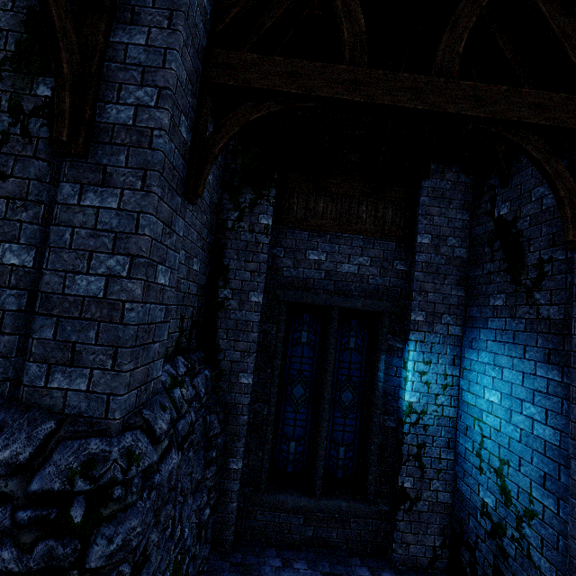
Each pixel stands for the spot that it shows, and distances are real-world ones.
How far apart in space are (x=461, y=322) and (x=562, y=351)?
72.2 inches

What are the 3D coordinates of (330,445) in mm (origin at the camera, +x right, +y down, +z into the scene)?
(860, 3161, 5797)

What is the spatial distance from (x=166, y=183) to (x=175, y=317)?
79.1 inches

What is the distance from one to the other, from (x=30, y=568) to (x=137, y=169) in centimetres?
291

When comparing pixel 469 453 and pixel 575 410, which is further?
pixel 469 453

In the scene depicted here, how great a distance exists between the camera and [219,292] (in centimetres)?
536

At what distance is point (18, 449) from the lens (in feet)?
6.78

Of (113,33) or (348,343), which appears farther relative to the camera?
(348,343)

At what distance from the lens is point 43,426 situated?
2182mm

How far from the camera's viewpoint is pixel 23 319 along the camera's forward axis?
2371 millimetres

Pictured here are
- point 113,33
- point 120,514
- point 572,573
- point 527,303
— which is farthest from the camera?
point 527,303

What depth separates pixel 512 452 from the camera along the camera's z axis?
4145mm

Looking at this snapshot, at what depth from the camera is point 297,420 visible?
5.82 m

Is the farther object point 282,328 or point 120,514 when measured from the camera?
point 282,328

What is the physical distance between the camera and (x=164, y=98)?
8.18 feet

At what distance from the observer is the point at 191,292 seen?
4.61m

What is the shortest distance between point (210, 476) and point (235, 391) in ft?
4.40

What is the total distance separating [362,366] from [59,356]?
507 centimetres

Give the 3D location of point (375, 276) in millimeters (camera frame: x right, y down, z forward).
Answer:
(1750, -224, 5742)

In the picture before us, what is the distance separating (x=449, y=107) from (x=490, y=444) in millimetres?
4901

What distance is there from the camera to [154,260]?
8.41 feet

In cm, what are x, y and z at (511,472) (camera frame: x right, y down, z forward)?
(320, 263, 412)

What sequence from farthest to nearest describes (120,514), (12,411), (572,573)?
(572,573) > (12,411) > (120,514)
